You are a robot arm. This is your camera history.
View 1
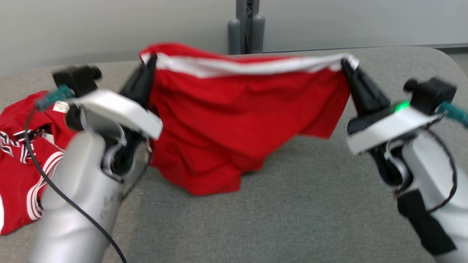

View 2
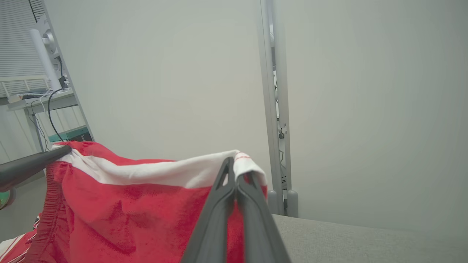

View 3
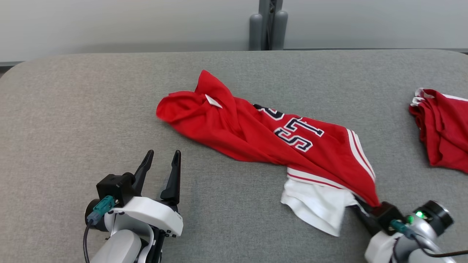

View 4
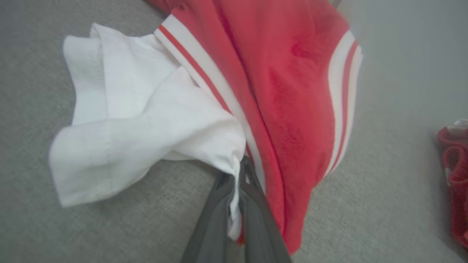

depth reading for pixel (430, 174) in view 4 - 6.3 inches
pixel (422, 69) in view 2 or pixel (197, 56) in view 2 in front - Pixel (422, 69) in view 2
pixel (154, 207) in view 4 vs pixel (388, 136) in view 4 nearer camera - Pixel (154, 207) in view 4
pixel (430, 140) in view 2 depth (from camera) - 18.1 inches
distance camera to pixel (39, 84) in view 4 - 4.3 inches
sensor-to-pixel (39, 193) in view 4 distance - 3.4 inches
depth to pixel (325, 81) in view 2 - 20.2 inches
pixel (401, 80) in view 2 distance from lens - 17.5 inches
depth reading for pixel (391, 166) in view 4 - 5.9 inches
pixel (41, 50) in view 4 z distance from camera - 4.6 inches
